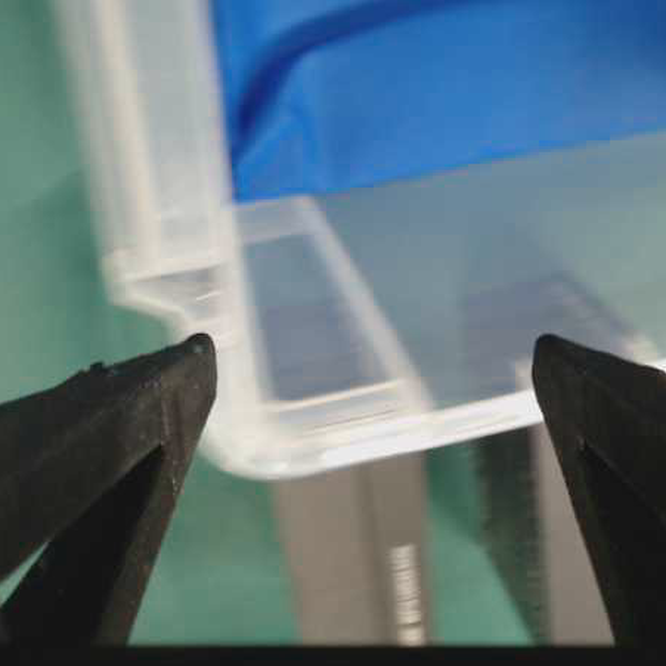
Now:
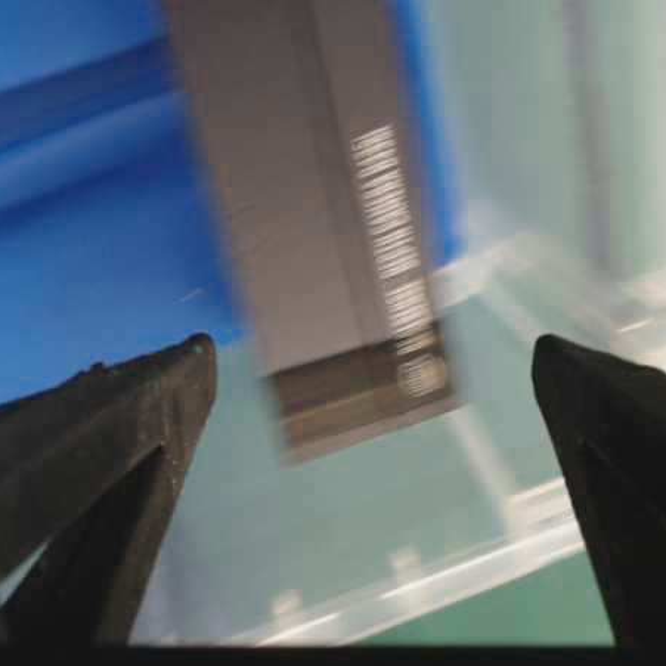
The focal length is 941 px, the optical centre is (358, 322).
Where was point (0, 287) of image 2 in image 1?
[542, 27]
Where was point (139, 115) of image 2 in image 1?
out of view
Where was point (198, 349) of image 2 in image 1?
on the gripper
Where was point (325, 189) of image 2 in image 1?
out of view
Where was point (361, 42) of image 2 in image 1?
out of view
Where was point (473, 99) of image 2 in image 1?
out of view
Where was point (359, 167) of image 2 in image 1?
out of view
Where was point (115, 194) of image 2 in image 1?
out of view
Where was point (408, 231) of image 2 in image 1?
out of view
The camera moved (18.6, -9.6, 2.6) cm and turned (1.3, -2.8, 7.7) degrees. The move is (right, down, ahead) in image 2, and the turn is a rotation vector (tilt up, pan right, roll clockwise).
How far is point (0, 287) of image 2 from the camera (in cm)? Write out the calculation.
Match in image 1: (542, 27)
Lens distortion: small
Without the rotation = (542, 27) rotated by (-1.3, 2.8, -7.7) degrees = (549, 22)
Shift in x = 549 - 0 = 549 px
Pixels from centre = 549 - 358 = 191 px
Depth = (focal length × move right - pixels from centre × move ahead) / shift = (941 × 18.6 - 191 × 2.6) / 549 = (17502.6 - 496.6) / 549 = 17006 / 549 = 31.0 cm
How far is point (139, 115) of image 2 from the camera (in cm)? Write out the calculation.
Match in image 1: out of view, so can't triangulate
Depth by eye ≈ 30.3 cm
